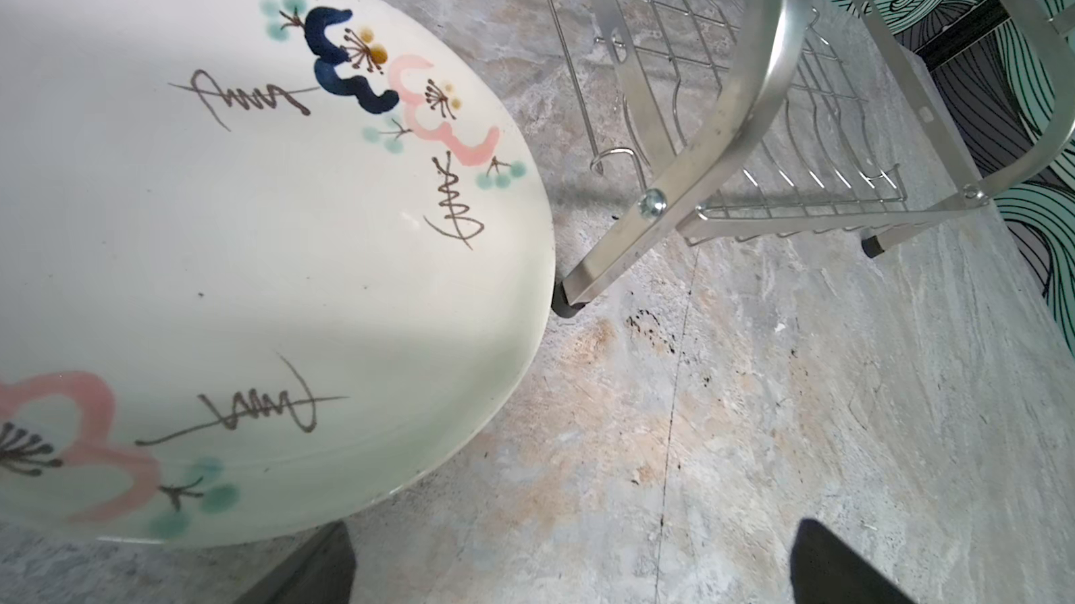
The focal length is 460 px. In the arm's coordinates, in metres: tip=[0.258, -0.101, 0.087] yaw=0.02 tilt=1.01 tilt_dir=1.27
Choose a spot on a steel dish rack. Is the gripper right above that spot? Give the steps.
Steel dish rack: at (772, 72)
Going straight down, the gripper lands at: (460, 537)
Gap right in the image ≈ 0.033 m
Gap up in the image ≈ 0.096 m
Image right, in the arm's axes = (cos(yaw), sin(yaw)) = (cos(0.02), sin(0.02)) = (1.000, 0.020)
Image up, in the arm's axes = (-sin(yaw), cos(yaw)) = (-0.020, 1.000)
Move = gap right * image right + gap up * image up = 0.033 * (1.000, 0.020) + 0.096 * (-0.020, 1.000) = (0.031, 0.097) m
Target = tip + move = (0.258, -0.101) + (0.031, 0.097) = (0.289, -0.004) m
Distance to move = sqrt(0.031^2 + 0.097^2) = 0.102 m
Lined up (within 0.02 m)? 0.102 >= 0.02, so no
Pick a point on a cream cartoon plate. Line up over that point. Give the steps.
Cream cartoon plate: at (246, 238)
Going straight down, the gripper lands at: (460, 537)
Gap right in the image ≈ -0.085 m
Gap up in the image ≈ 0.086 m
Image right, in the arm's axes = (cos(yaw), sin(yaw)) = (cos(0.02), sin(0.02)) = (1.000, 0.020)
Image up, in the arm's axes = (-sin(yaw), cos(yaw)) = (-0.020, 1.000)
Move = gap right * image right + gap up * image up = -0.085 * (1.000, 0.020) + 0.086 * (-0.020, 1.000) = (-0.087, 0.084) m
Target = tip + move = (0.258, -0.101) + (-0.087, 0.084) = (0.171, -0.017) m
Distance to move = sqrt((-0.087)^2 + 0.084^2) = 0.121 m
Lined up to begin with (within 0.02 m)? 0.121 >= 0.02, so no
